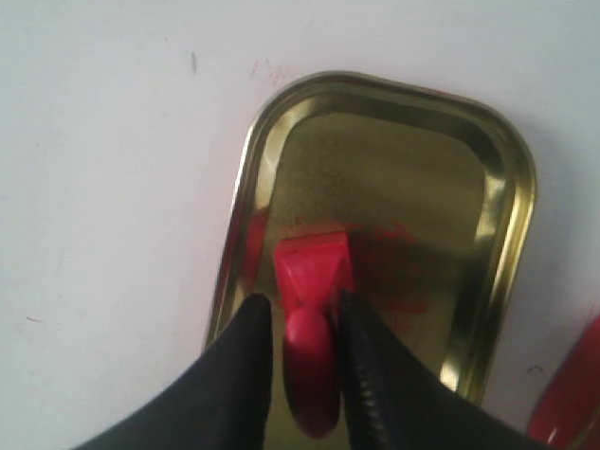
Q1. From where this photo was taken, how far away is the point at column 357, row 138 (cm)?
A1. 14.7

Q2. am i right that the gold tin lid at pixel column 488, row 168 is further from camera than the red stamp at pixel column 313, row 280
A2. yes

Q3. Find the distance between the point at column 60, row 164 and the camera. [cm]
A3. 15.1

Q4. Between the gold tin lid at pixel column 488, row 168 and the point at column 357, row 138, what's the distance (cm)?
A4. 4.2

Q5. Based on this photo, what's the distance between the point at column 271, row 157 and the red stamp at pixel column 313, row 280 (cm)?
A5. 4.8

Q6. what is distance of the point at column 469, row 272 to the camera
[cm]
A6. 15.2

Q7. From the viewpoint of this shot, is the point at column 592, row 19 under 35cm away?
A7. yes

